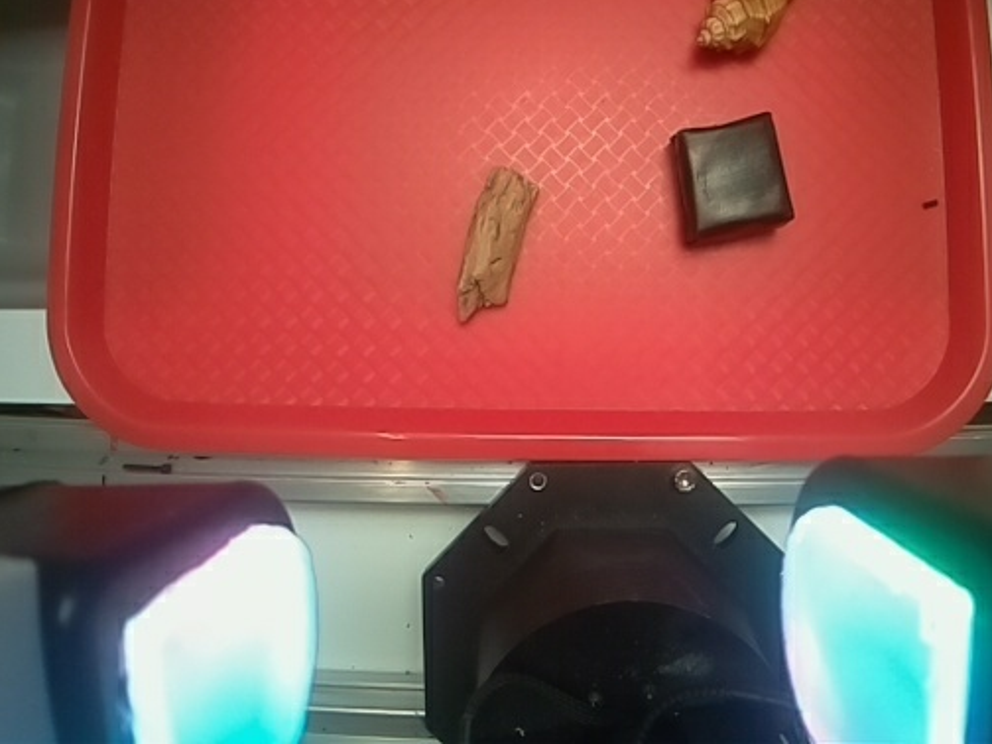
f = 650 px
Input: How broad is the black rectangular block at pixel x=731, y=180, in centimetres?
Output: Approx. 4.2cm
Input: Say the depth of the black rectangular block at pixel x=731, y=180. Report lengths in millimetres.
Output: Approx. 251mm
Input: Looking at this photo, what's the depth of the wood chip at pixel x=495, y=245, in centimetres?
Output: Approx. 25.8cm
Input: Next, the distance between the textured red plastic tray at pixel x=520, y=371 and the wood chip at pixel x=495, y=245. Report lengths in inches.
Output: Approx. 2.1in
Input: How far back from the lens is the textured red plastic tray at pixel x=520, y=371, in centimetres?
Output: Approx. 26.8cm
